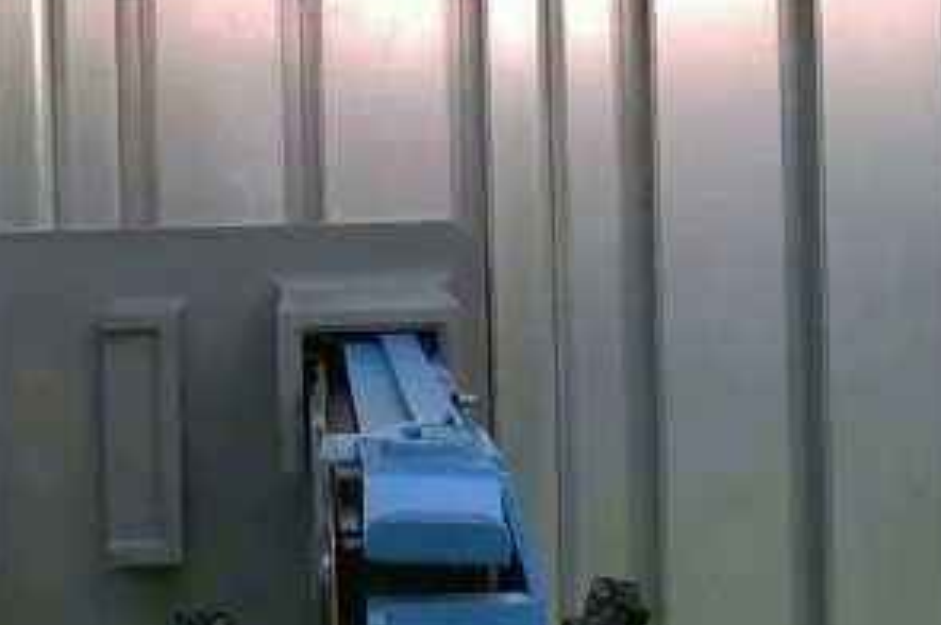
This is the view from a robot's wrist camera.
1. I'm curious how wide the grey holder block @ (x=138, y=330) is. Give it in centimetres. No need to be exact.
2 cm wide.
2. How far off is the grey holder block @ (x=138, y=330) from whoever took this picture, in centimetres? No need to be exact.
It's about 29 cm away.
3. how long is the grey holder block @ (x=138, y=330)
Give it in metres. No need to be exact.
I'd put the grey holder block @ (x=138, y=330) at 0.06 m.
